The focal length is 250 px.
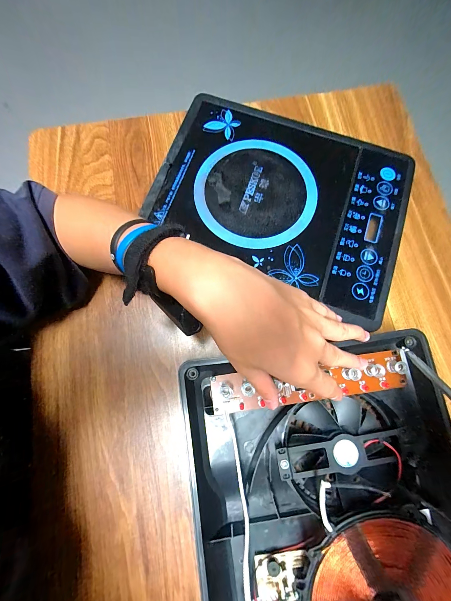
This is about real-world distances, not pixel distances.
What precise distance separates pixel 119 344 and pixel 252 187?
27.7 centimetres

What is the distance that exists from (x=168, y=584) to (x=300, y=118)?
617 mm

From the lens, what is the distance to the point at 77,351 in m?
0.317

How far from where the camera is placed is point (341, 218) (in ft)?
1.119

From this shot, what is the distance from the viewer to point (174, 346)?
317mm

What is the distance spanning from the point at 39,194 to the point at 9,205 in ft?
0.113

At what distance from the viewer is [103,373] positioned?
31.0 centimetres

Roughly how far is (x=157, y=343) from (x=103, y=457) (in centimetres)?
14.0

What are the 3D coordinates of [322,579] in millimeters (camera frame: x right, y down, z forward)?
(88, 253, 226)

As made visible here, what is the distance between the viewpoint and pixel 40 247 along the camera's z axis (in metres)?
0.238

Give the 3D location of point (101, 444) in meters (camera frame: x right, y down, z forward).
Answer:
(-0.145, 0.167, 0.290)

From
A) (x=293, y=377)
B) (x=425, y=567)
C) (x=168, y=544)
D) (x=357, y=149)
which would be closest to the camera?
(x=293, y=377)

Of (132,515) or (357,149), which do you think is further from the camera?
(357,149)

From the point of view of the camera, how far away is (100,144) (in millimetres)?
385

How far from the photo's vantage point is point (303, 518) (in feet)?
0.873

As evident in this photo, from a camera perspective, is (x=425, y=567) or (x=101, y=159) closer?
(x=425, y=567)

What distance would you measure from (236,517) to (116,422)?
169mm

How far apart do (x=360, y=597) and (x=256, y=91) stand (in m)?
0.756

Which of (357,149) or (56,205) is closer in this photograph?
(56,205)

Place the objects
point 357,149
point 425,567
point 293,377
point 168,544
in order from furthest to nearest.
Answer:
point 357,149, point 168,544, point 425,567, point 293,377

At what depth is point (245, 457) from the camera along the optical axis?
0.269 m

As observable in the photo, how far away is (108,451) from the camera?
11.39 inches

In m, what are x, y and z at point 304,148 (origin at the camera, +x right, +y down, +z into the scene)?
(0.118, -0.226, 0.370)
